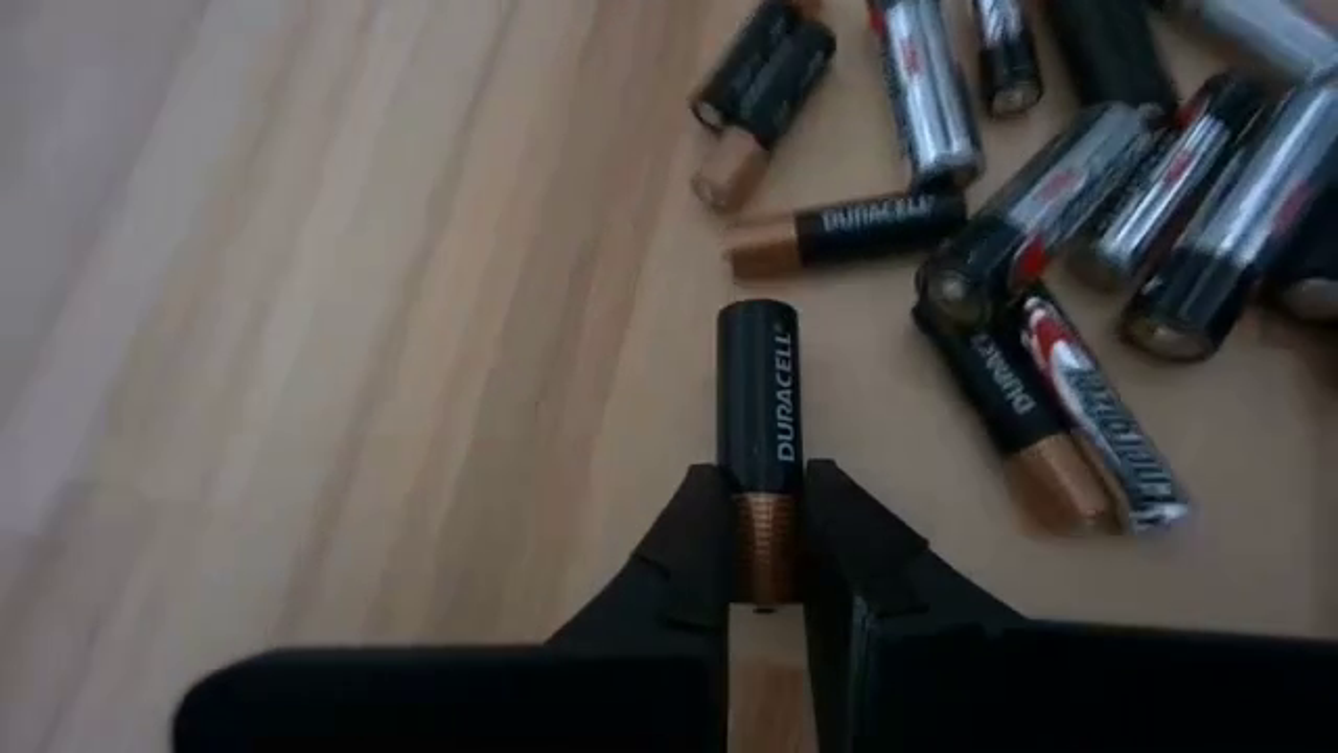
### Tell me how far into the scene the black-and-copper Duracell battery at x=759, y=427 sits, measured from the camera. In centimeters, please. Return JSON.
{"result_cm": 10.2}

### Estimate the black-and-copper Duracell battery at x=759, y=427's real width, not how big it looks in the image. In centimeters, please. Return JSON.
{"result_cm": 1.3}

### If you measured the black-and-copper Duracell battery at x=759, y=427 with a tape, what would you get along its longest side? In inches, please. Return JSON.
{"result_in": 1.9}

